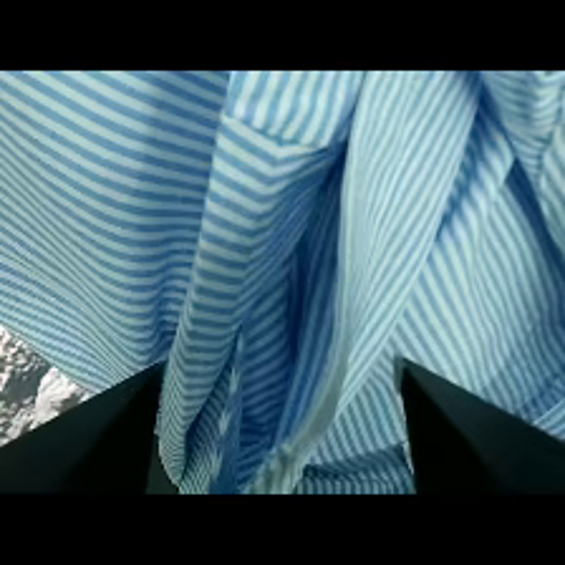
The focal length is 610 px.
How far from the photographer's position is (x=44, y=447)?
105 millimetres

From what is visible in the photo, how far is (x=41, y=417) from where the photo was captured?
256 mm

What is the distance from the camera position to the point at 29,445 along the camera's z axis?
0.105m

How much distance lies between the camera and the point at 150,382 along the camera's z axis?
13.9cm
